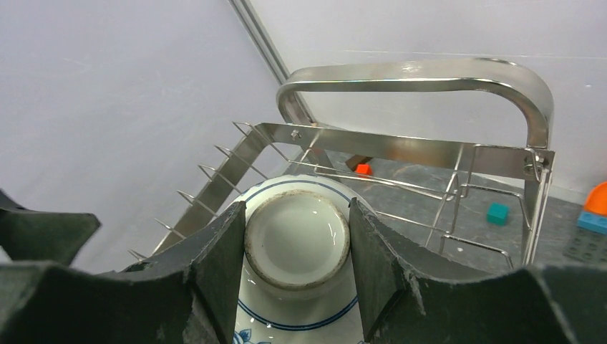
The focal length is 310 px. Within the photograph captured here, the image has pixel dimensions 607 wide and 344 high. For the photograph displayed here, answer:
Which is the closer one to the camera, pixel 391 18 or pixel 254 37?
pixel 391 18

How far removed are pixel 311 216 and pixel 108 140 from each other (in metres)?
0.60

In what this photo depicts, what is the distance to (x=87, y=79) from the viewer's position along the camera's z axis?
549mm

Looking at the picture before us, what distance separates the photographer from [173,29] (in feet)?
2.02

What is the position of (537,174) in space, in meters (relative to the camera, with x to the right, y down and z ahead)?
(0.133, 0.001, 0.173)

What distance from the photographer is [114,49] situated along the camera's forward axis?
563 millimetres

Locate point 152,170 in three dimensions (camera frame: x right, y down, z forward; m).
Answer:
(-0.326, -0.006, 0.671)

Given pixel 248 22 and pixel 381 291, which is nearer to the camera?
pixel 381 291

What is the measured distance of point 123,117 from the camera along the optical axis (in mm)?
604

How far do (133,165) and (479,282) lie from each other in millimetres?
709

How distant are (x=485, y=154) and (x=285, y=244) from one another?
150 mm

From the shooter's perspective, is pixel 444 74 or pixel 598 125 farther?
pixel 598 125

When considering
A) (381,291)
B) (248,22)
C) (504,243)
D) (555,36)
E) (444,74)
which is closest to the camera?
(381,291)

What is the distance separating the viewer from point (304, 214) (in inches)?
5.80

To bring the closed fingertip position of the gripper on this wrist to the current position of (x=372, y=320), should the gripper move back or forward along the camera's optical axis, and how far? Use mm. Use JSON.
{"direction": "back", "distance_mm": 54}

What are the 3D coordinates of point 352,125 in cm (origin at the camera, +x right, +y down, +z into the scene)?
(13.1, -12.2, 80.0)

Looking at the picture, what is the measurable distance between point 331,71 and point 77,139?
551 millimetres

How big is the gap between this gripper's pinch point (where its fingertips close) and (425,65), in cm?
11.7

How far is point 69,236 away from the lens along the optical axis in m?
0.23

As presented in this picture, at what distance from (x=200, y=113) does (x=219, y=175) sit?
0.46 metres

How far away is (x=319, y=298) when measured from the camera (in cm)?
13.5

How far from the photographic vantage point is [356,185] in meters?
0.69

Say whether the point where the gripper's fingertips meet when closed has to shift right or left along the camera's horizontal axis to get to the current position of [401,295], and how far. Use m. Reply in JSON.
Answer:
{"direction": "right", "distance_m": 0.023}

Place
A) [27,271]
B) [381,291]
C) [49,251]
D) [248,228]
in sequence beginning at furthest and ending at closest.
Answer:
[49,251] > [248,228] > [381,291] > [27,271]

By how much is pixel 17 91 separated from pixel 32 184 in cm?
15.9

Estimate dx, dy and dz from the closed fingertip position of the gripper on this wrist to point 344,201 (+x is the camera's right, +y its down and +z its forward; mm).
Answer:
(23, -2, 7)

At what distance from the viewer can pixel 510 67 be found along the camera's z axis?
16.2cm
